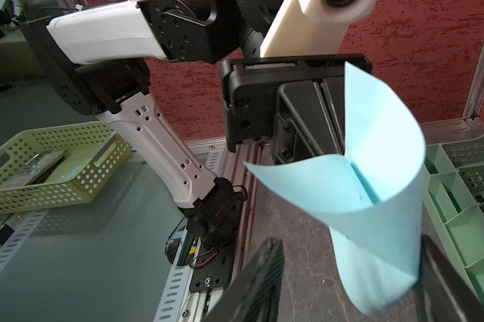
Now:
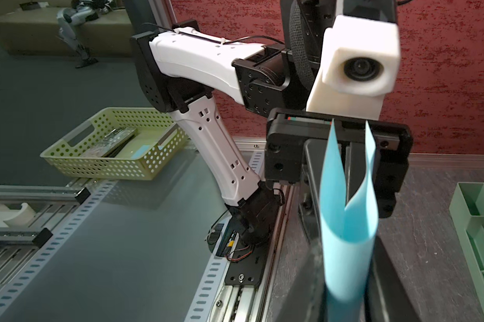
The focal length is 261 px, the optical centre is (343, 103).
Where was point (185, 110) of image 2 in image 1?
[117, 110]
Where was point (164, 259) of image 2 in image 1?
[117, 282]
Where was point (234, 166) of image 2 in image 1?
[184, 165]
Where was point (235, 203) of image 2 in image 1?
[190, 204]
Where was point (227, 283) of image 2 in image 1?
[192, 290]
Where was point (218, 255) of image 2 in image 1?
[179, 264]
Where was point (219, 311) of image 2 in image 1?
[186, 321]
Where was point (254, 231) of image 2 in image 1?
[215, 230]
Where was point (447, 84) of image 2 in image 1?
[397, 57]
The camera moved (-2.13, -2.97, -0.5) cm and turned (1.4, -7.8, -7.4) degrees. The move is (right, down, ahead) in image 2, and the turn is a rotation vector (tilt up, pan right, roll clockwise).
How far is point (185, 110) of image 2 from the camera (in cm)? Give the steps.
Match in image 1: (117, 110)
Lens distortion: small
With the camera's turn undone = (117, 110) rotated by (-1.4, 7.8, 7.4) degrees = (173, 91)
Disparity in y = 91 - 110 = -19 px
Pixels from centre = 91 - 103 = -12 px
Depth = (focal length * move down - pixels from centre * move ahead) / disparity = (261 * (-2.97) - (-12) * (-0.5)) / (-19) = (-775.17 - 6) / (-19) = -781.17 / (-19) = 41.1 cm
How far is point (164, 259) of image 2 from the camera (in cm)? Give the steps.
Match in image 1: (117, 282)
Lens distortion: small, but non-square pixels can throw off triangulation
Depth by eye ≈ 55.1 cm
